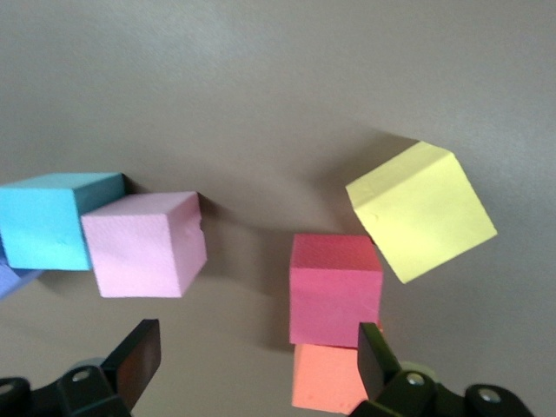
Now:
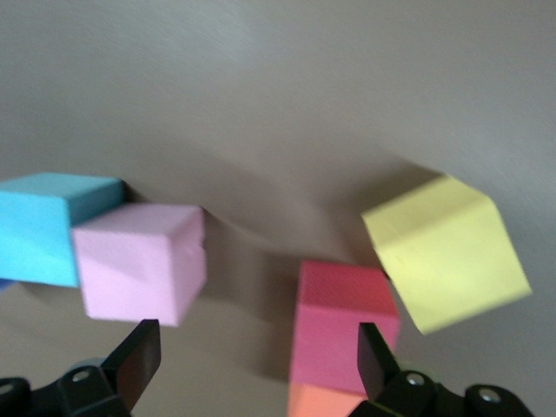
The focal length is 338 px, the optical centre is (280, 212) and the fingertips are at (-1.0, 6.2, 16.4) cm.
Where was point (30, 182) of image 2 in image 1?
[40, 181]
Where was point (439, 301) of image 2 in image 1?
[415, 251]
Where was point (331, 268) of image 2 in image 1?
[319, 237]
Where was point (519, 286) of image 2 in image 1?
[486, 229]
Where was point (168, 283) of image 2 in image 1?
[171, 258]
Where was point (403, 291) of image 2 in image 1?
[382, 245]
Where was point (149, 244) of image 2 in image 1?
[150, 223]
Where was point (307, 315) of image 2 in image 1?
[299, 277]
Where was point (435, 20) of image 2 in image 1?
out of view
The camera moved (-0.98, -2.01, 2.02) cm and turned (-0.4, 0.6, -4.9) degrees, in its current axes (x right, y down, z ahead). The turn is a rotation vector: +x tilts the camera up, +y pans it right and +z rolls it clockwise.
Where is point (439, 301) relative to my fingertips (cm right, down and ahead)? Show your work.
Same point in image 1: (415, 251)
Lens distortion: small
Corrected for the turn = (415, 251) rotated by (0.4, -0.6, 4.9) degrees = (407, 260)
Parallax in y = 260 - 301 = -41 px
Pixels from centre = 260 - 212 = 48 px
Depth = (focal length × move down - pixels from centre × move ahead) / parallax = (338 × (-2.01) - 48 × 2.02) / (-41) = (-679.38 - 96.96) / (-41) = -776.34 / (-41) = 18.9 cm
Right of the camera = (x - centre x) × depth / focal length = (439 - 280) × 18.9 / 338 = 8.9 cm
Down from the camera = (y - centre y) × depth / focal length = (301 - 212) × 18.9 / 338 = 5.0 cm
From the fingertips = (right, down, depth) - fingertips = (8.9, 5.0, 18.9) - (-1.0, 6.2, 16.4) = (9.9, -1.2, 2.5) cm
Between the fingers? no
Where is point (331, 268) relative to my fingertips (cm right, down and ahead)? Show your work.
Same point in image 1: (319, 237)
Lens distortion: small
Corrected for the turn = (319, 237) rotated by (0.4, -0.6, 4.9) degrees = (313, 238)
Parallax in y = 238 - 268 = -30 px
Pixels from centre = 238 - 212 = 26 px
Depth = (focal length × move down - pixels from centre × move ahead) / parallax = (338 × (-2.01) - 26 × 2.02) / (-30) = (-679.38 - 52.52) / (-30) = -731.9 / (-30) = 24.4 cm
Right of the camera = (x - centre x) × depth / focal length = (331 - 280) × 24.4 / 338 = 3.7 cm
Down from the camera = (y - centre y) × depth / focal length = (268 - 212) × 24.4 / 338 = 4.0 cm
From the fingertips = (right, down, depth) - fingertips = (3.7, 4.0, 24.4) - (-1.0, 6.2, 16.4) = (4.7, -2.2, 8.0) cm
Between the fingers? no
